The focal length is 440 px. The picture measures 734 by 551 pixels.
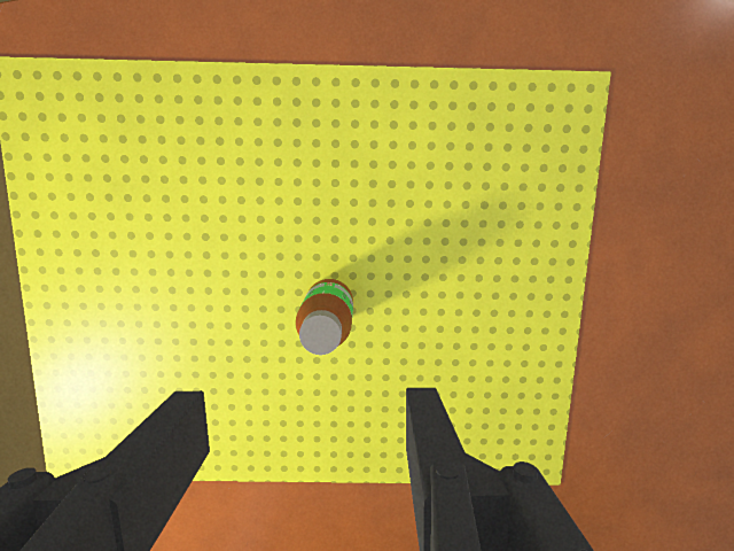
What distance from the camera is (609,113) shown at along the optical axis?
378mm

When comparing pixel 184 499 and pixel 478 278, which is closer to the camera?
pixel 478 278

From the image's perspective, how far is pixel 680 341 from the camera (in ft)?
1.379

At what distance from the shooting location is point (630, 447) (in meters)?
0.442

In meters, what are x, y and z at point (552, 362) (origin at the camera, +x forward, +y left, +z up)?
(0.420, -0.177, -0.083)

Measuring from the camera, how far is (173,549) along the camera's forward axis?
462 millimetres

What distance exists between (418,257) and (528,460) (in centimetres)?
23.6

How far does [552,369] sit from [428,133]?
249 millimetres

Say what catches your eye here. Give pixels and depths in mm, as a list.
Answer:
- bottle [325, 317]: 314 mm

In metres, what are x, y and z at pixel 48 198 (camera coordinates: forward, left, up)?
(0.385, 0.278, 0.068)

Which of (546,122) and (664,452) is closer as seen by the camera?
(546,122)

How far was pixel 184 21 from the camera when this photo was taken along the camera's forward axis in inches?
14.20

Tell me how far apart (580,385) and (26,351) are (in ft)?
3.971

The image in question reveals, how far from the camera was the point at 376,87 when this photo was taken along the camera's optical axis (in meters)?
0.369

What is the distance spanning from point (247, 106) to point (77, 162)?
155 millimetres

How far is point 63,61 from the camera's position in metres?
0.363

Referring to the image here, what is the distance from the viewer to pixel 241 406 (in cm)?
42.7
